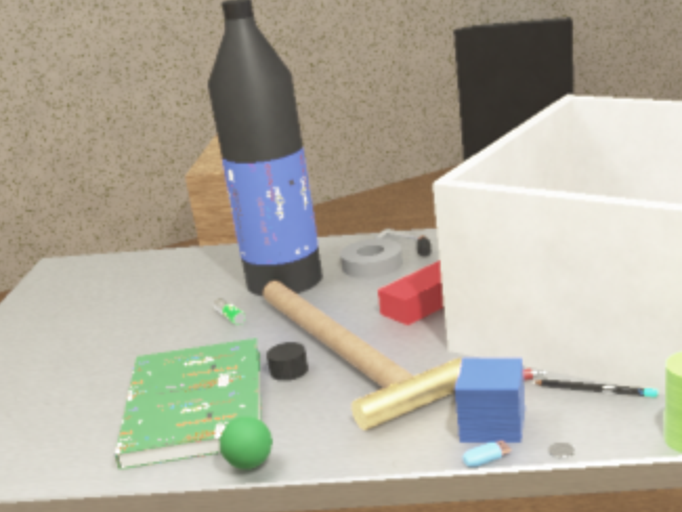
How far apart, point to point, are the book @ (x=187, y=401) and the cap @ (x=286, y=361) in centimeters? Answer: Going straight from the book @ (x=187, y=401) to the cap @ (x=286, y=361) covers 9.7 centimetres.
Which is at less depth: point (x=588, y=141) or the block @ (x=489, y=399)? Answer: Between point (x=588, y=141) and the block @ (x=489, y=399), the one closer to the camera is the block @ (x=489, y=399).
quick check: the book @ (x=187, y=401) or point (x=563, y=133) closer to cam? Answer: From the camera's viewpoint, the closer of the book @ (x=187, y=401) and point (x=563, y=133) is the book @ (x=187, y=401).
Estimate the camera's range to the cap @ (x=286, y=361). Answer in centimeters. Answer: From the lens, the cap @ (x=286, y=361) is about 92.1 centimetres away.
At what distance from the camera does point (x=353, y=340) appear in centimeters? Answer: As far as I can tell, point (x=353, y=340) is 93.1 centimetres from the camera.
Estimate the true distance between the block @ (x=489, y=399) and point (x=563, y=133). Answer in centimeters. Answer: The segment joining the block @ (x=489, y=399) and point (x=563, y=133) has a length of 40.9 centimetres.
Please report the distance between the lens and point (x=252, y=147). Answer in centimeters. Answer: Point (x=252, y=147) is at a depth of 104.1 centimetres.
